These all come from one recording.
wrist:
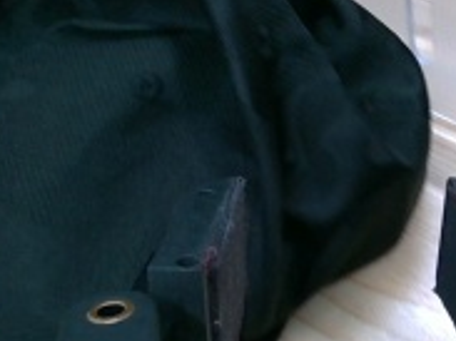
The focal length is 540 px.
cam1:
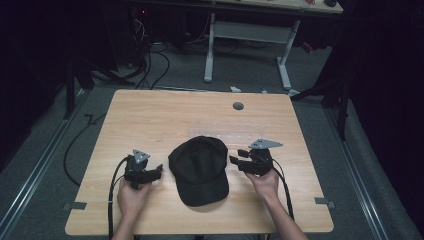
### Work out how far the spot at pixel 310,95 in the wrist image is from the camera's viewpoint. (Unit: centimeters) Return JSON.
{"answer_cm": 15.0}

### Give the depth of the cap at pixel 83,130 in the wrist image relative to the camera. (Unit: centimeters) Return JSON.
{"answer_cm": 17.1}

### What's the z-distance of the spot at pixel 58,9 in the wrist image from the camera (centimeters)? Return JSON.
{"answer_cm": 20.3}

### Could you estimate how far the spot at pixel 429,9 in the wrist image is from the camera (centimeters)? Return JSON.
{"answer_cm": 19.3}

